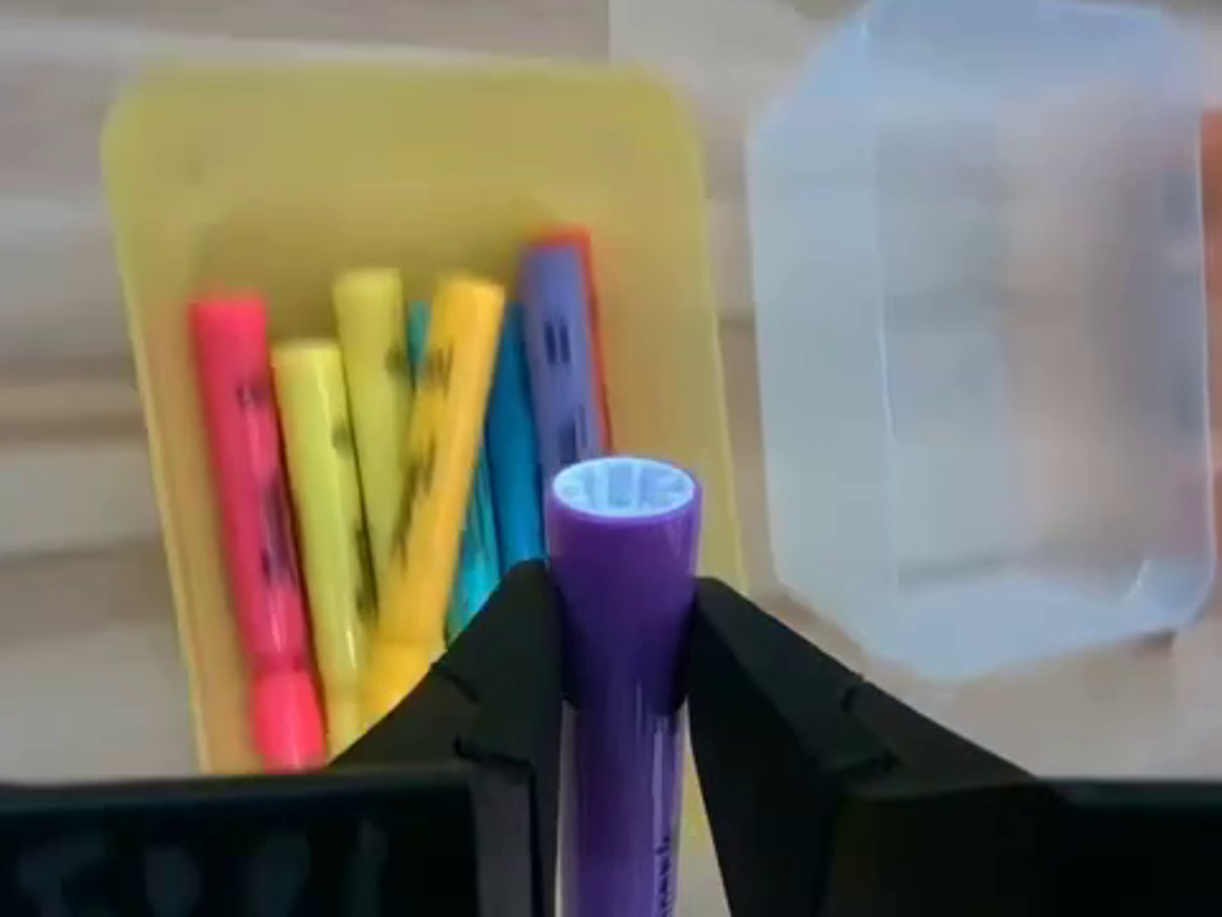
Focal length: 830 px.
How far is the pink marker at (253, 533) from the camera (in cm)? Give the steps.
Real size ≈ 1.7 cm
Edge pixels: (222, 538), (290, 529)
Apparent size = sqrt((290 - 222)^2 + (538 - 529)^2) = 69 px
Depth = focal length * real size / apparent size = 830 * 1.7 / 69 = 20.4 cm
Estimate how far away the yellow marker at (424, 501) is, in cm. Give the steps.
Real size ≈ 1.6 cm
Edge pixels: (402, 498), (465, 509)
Apparent size = sqrt((465 - 402)^2 + (509 - 498)^2) = 64 px
Depth = focal length * real size / apparent size = 830 * 1.6 / 64 = 20.8 cm
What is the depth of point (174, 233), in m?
0.211
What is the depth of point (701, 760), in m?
0.089
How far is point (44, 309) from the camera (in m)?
0.205
